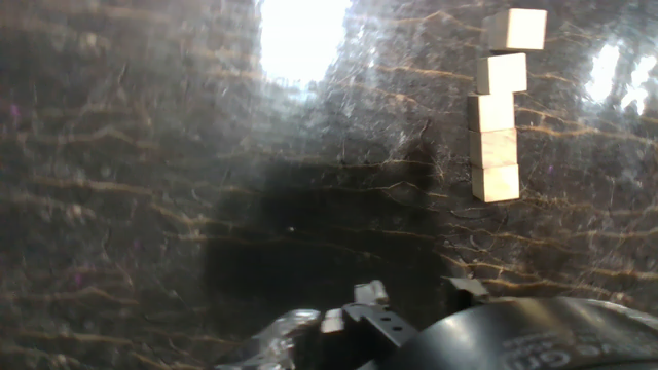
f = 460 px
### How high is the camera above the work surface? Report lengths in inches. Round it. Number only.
16

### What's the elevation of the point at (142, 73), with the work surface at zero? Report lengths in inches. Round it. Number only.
0

